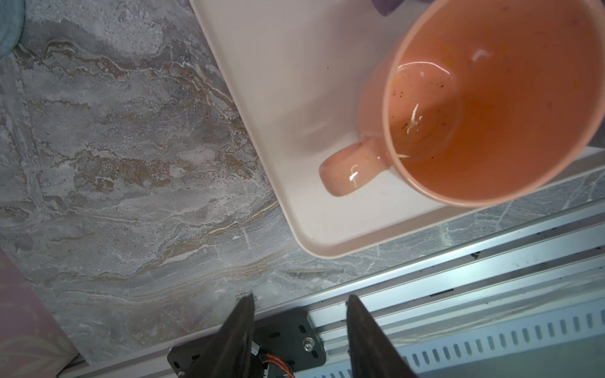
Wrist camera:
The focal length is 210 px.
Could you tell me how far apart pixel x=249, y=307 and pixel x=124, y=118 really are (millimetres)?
229
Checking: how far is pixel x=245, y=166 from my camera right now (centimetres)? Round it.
21
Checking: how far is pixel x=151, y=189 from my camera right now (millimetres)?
229
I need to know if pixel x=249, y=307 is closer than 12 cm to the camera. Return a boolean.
true
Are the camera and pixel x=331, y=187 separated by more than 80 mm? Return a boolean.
true
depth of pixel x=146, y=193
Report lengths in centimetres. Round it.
23
